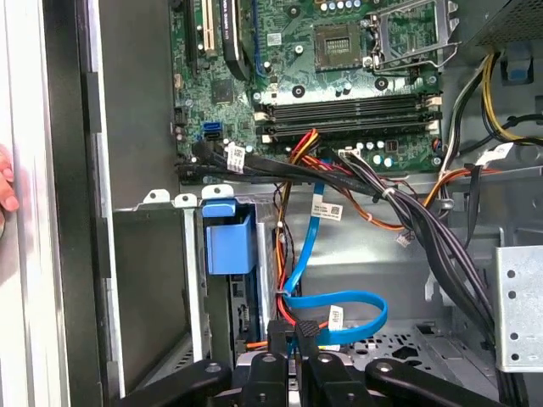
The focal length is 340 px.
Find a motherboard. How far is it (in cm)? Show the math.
Location: (268, 71)
Edge pixels: (174, 86), (439, 86)
Size in the image = 439 − 174 = 265 px
True size ≈ 24.3 cm
Distance from the camera = focal length × true size ÷ size in the image = 340 × 24.3 ÷ 265 = 31.2 cm
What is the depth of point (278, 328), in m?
0.151
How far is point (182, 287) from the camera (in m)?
0.328
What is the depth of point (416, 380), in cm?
10.2
